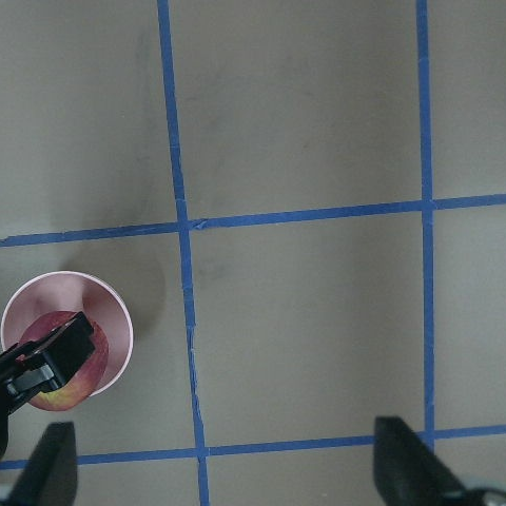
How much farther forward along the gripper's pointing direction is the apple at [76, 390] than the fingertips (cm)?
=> Still 23.8 cm.
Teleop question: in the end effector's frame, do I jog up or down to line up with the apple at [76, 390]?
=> It's down.
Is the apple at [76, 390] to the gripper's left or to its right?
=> Left, I think.
